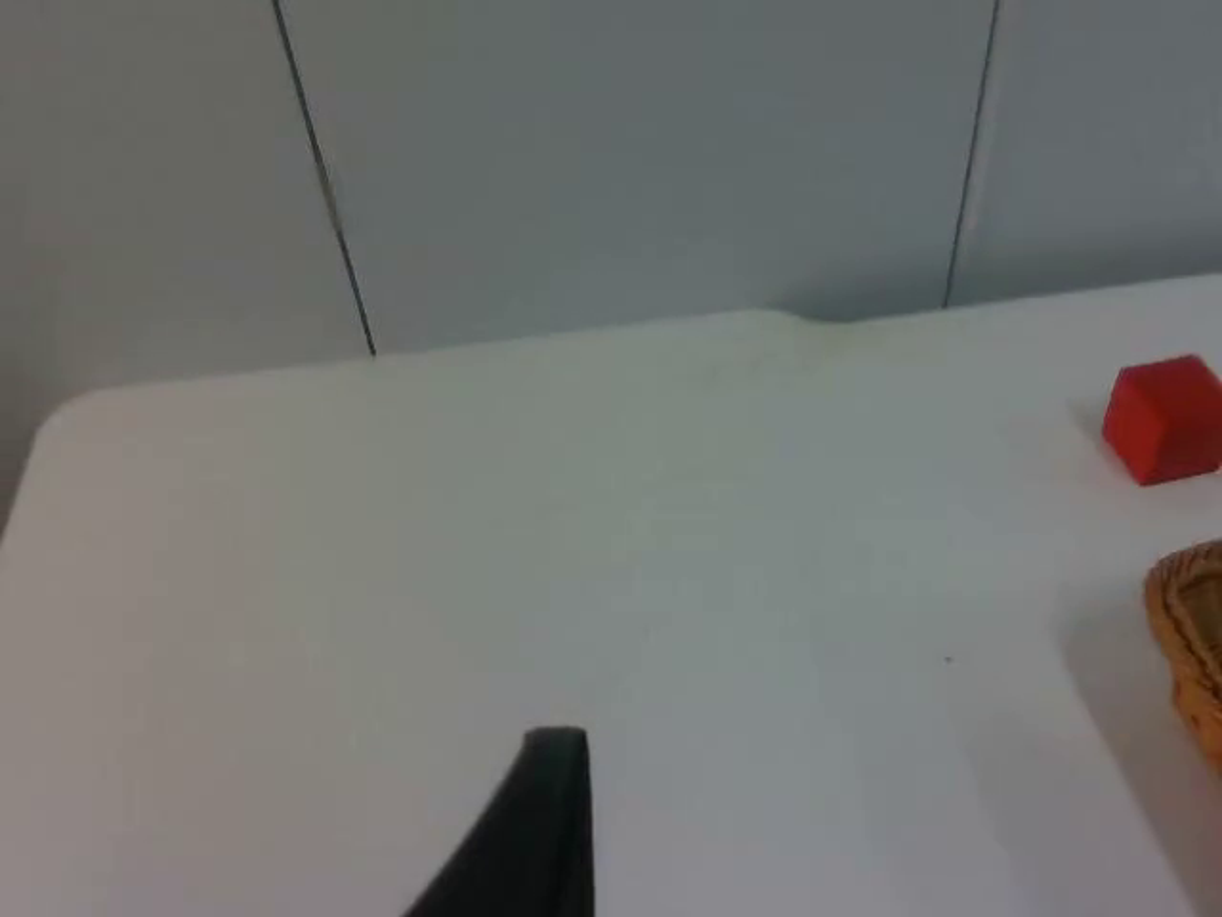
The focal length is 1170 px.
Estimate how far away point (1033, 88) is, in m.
0.724
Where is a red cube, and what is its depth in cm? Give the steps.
Pixel: (1165, 419)
Endpoints: (1161, 362), (1161, 482)
Apparent size = 482 - 362 = 120 px
True size ~ 6.8 cm
Depth = focal length * true size / apparent size = 1170 * 6.8 / 120 = 66.3 cm
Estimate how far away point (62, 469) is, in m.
0.728
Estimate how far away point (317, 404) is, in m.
0.760
